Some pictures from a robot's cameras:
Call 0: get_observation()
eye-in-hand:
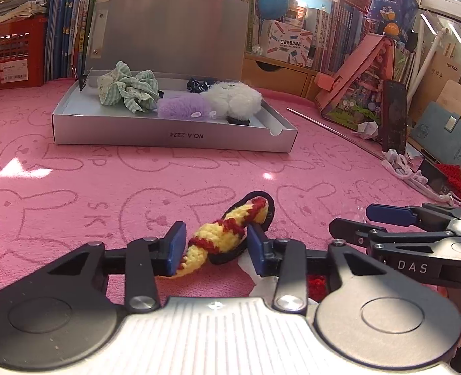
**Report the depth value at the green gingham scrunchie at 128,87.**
31.9 cm

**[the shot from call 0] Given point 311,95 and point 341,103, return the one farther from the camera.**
point 311,95

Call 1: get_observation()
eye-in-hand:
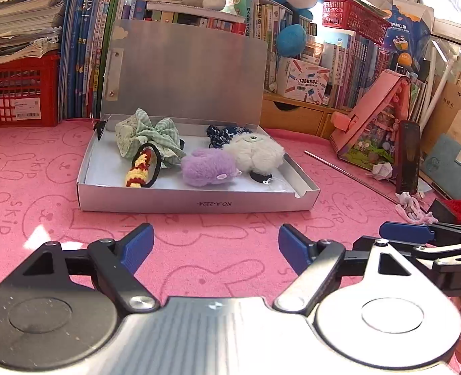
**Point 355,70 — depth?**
60.2 cm

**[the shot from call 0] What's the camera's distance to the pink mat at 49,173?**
18.9 cm

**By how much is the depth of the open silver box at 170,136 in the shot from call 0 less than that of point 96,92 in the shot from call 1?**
14.1 cm

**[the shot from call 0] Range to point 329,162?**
35.3 cm

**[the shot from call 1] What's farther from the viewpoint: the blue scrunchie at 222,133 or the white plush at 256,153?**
the blue scrunchie

